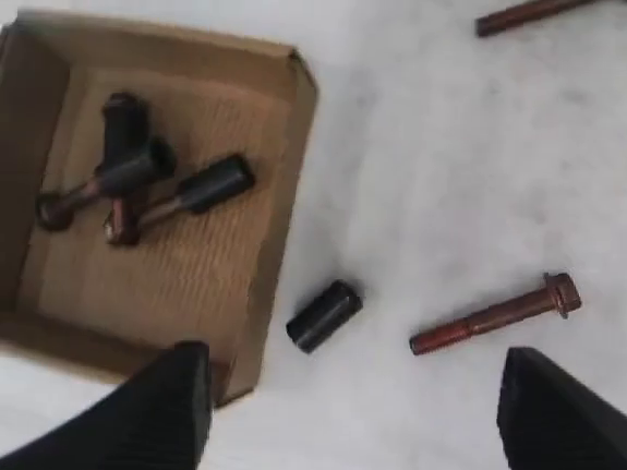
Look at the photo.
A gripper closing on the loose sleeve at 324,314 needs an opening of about 18 mm.
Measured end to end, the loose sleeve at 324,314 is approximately 38 mm.
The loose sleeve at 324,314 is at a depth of 245 mm.
